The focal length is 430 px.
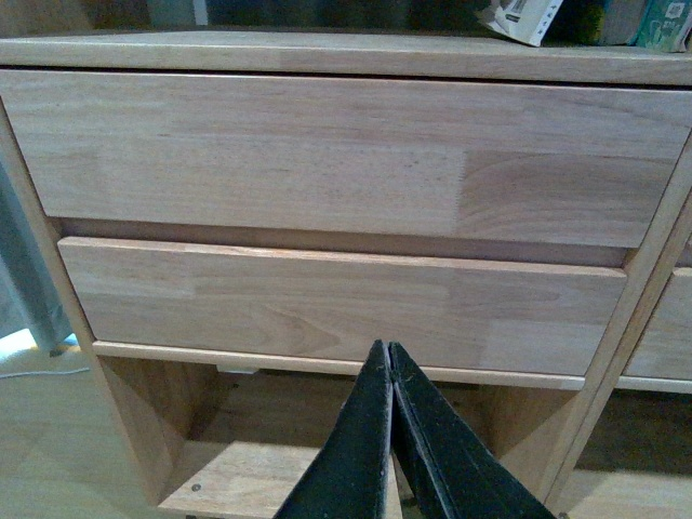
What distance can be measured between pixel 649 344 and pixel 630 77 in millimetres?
274

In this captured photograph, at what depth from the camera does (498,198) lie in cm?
35.8

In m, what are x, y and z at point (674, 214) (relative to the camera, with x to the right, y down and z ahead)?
(0.273, -0.042, 0.355)

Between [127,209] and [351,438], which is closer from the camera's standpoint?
[351,438]

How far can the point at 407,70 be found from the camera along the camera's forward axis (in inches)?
12.30

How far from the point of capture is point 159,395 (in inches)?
25.88

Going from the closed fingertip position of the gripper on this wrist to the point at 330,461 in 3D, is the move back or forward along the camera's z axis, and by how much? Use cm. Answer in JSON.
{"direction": "back", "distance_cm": 3.8}

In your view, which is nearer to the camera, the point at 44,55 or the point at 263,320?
the point at 44,55

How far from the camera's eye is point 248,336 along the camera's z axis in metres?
0.463

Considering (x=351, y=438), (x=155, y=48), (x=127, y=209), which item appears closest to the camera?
(x=351, y=438)

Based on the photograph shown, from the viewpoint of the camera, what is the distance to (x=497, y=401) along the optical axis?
75.6 cm

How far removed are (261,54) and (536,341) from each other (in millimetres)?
366

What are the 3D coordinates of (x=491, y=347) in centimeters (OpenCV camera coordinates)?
(15.1, 8.5, 44.5)

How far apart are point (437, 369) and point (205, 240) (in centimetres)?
27.5

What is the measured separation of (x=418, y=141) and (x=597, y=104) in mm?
131

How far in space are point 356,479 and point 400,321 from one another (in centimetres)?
37.9

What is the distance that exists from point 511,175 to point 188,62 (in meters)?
0.265

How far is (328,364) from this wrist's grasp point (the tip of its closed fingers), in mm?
382

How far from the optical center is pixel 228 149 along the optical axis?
1.159 ft

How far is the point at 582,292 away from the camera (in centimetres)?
40.1

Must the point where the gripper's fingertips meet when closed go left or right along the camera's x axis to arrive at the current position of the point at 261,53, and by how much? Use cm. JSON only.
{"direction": "left", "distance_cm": 7.1}

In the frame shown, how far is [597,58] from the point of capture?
29.9 centimetres

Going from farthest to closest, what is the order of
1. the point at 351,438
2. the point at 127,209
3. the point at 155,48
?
the point at 127,209, the point at 155,48, the point at 351,438

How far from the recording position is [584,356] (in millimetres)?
444

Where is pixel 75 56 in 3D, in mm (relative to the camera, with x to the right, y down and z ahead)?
(-207, -160, 326)

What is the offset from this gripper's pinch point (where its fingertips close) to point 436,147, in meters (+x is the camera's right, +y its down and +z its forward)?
(0.062, -0.114, 0.238)
